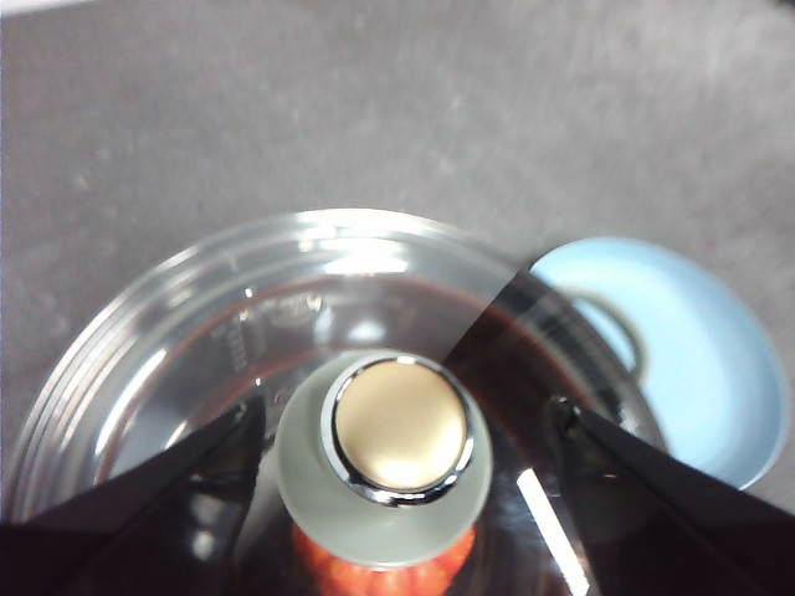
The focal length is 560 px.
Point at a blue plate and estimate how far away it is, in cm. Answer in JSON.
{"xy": [702, 359], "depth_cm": 43.6}
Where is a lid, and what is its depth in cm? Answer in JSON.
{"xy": [404, 360], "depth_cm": 17.9}
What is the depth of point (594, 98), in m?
0.591
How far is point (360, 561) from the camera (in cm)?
16.7
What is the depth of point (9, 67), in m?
0.489
